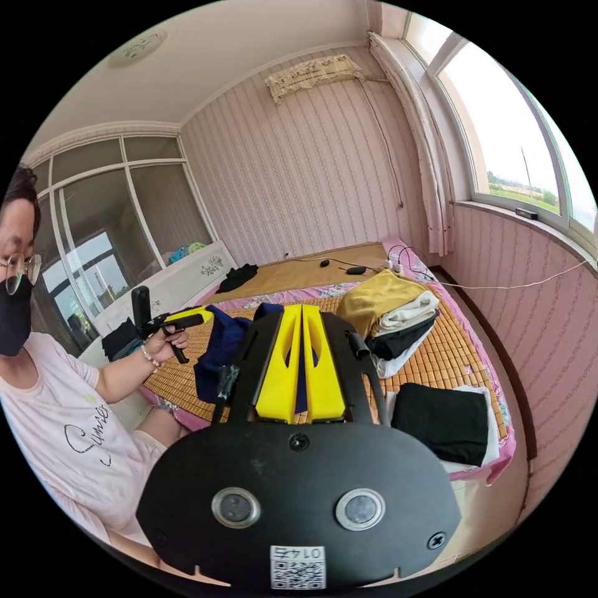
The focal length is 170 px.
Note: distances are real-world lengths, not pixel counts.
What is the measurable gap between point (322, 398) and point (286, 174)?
1781mm

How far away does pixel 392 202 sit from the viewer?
4.151ft

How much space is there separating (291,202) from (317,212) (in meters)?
0.271

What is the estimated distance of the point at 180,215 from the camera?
153.3 cm

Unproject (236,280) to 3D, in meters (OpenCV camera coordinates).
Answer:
(-0.605, -0.241, 1.589)

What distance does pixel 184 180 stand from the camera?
1.428 m

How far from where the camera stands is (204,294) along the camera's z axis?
1.547 metres

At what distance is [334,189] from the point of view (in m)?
1.338

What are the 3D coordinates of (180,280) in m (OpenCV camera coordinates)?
(-1.068, -0.226, 1.341)

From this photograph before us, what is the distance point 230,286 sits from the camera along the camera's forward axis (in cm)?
154.3

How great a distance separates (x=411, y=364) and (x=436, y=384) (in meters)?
0.103

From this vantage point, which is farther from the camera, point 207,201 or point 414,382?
point 207,201

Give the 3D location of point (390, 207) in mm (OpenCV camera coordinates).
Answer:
(807, -881, 1293)

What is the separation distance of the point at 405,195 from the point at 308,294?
4.180 ft

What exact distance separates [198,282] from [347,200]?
1581 mm

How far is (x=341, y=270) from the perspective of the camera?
1.148 metres

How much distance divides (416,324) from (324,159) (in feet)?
4.983

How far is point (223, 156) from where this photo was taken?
1.283 meters

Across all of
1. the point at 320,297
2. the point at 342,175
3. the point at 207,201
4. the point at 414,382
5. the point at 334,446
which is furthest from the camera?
the point at 207,201

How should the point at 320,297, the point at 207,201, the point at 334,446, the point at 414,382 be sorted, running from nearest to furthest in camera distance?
the point at 334,446, the point at 414,382, the point at 320,297, the point at 207,201

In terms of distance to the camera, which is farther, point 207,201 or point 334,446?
point 207,201

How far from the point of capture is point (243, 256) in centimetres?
193.1

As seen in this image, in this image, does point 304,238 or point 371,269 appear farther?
point 304,238
